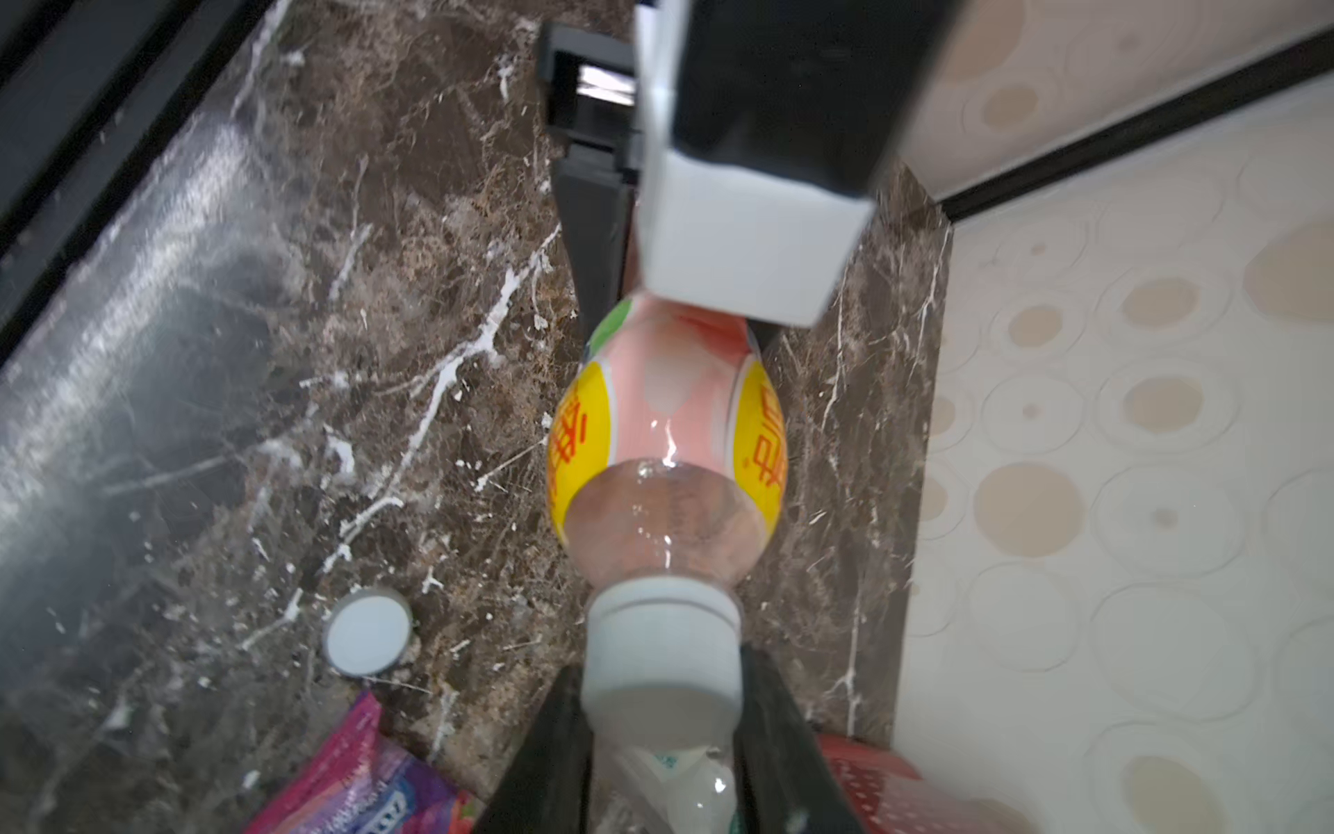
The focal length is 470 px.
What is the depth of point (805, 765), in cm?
6.5
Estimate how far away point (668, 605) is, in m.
0.09
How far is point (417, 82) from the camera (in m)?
0.29
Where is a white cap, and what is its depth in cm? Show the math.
Position in the image: (660, 696)
Edges: (661, 576), (661, 751)
Size in the image = 751 − 576 = 175 px
True size ≈ 3.1 cm
Depth = focal length × true size ÷ size in the image = 470 × 3.1 ÷ 175 = 8.3 cm
